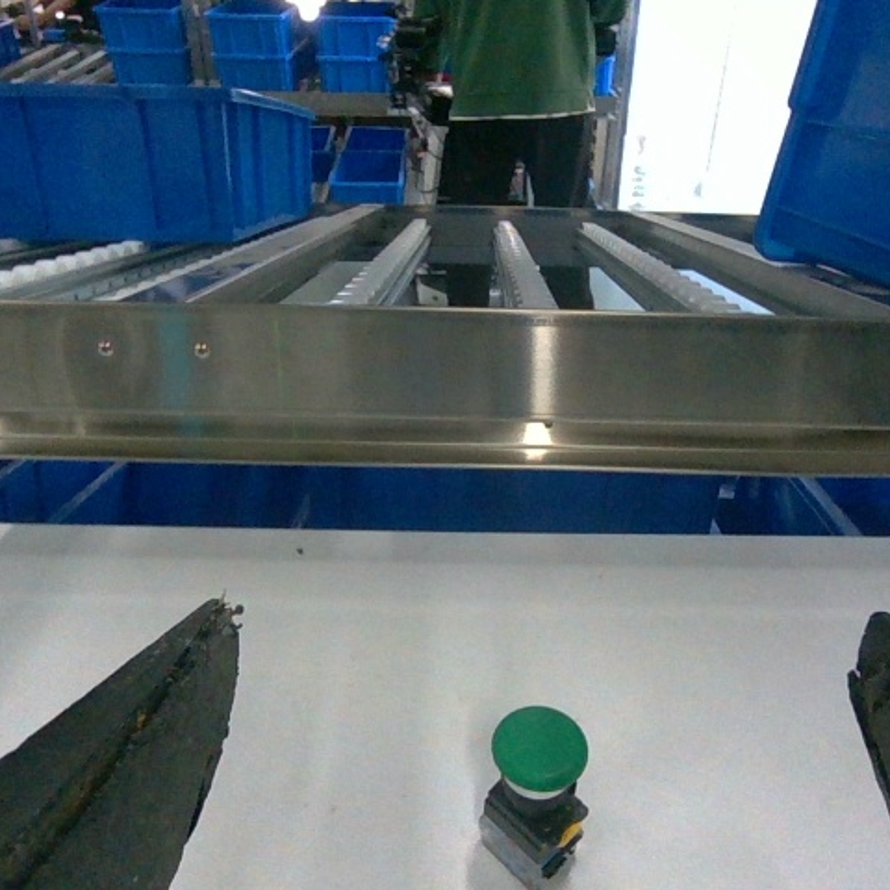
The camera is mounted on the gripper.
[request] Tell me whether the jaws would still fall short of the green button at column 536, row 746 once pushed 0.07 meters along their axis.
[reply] Yes.
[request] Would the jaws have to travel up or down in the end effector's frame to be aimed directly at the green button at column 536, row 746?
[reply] Down.
